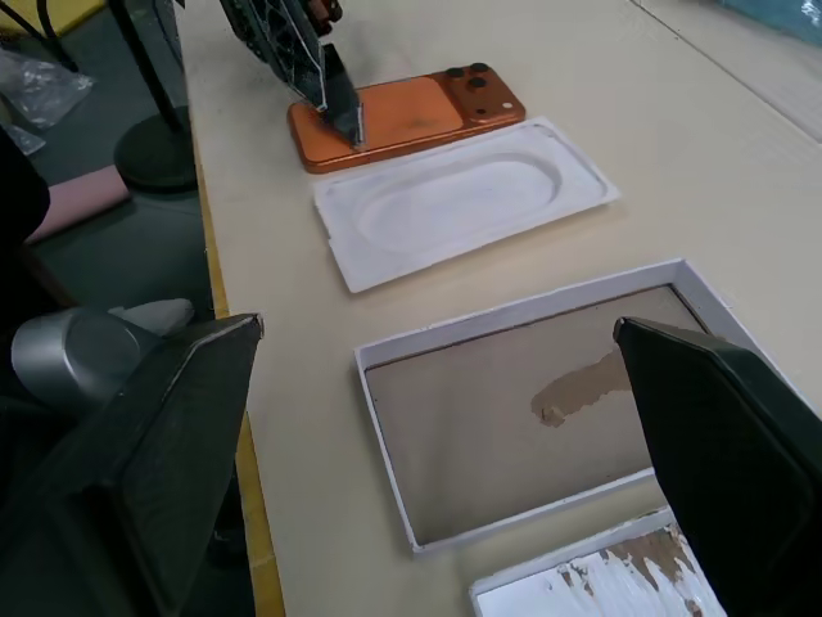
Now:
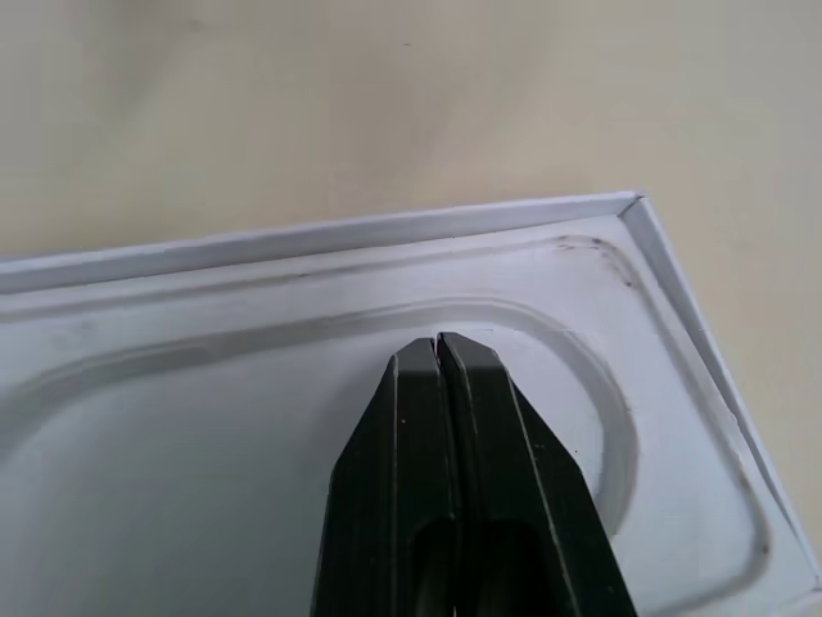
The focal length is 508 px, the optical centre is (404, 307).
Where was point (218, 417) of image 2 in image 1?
[513, 308]
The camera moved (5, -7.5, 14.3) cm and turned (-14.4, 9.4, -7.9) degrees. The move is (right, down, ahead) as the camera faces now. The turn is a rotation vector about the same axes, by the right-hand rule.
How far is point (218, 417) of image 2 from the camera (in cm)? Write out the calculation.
Same point in image 1: (513, 308)
Lens distortion: small
With the camera's turn undone = (513, 308) rotated by (14.4, -9.4, 7.9) degrees = (437, 189)
Parallax in y = 189 − 417 = -228 px
Pixels from centre = 189 − 307 = -118 px
Depth = (focal length × move down − pixels from centre × move ahead) ÷ parallax = (508 × (-7.5) − (-118) × 14.3) ÷ (-228) = (-3810 − (-1687.4)) ÷ (-228) = -2122.6 ÷ (-228) = 9.3 cm
